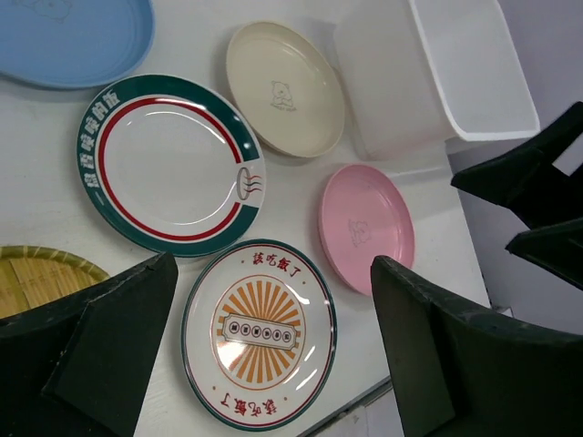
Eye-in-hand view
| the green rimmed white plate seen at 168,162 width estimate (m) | 0.20 |
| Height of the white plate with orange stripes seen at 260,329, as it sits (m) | 0.02 |
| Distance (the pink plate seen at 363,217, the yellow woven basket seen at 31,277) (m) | 0.42 |
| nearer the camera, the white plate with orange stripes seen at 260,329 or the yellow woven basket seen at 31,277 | yellow woven basket |
